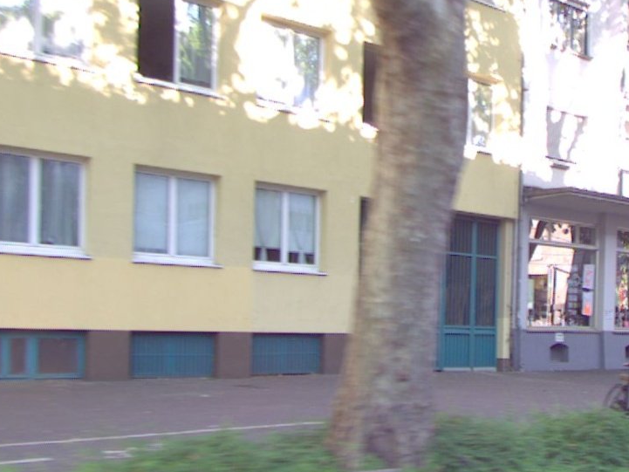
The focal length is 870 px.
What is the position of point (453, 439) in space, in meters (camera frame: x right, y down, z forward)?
(1.14, 1.60, 6.90)

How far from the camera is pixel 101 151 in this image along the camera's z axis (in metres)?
16.7

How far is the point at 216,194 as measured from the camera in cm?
1814

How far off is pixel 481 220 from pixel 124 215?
965 cm

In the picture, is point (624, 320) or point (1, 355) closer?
point (1, 355)

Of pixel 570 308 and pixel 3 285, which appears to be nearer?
pixel 3 285

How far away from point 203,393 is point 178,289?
3.24 m

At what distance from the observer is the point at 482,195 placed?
21.9m

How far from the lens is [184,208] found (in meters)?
17.9

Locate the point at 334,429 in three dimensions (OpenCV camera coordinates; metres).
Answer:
(0.17, 1.52, 6.99)

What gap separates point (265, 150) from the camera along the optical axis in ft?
60.9

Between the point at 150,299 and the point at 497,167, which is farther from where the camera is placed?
the point at 497,167

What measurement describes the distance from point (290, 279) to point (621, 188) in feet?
37.0

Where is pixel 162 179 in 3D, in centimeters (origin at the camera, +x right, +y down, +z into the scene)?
(-293, -104, 1766)

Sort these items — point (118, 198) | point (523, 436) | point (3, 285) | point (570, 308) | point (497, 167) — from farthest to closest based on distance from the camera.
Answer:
point (570, 308)
point (497, 167)
point (118, 198)
point (3, 285)
point (523, 436)

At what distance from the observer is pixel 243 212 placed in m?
18.2

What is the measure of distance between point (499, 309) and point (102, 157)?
36.1ft

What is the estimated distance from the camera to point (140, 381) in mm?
16364

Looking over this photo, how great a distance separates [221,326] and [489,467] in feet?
37.5

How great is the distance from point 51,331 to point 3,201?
2.35m

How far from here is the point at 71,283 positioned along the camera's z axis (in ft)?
53.2

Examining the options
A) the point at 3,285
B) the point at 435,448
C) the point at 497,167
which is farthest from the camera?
the point at 497,167

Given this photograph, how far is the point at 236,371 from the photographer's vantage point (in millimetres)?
17821
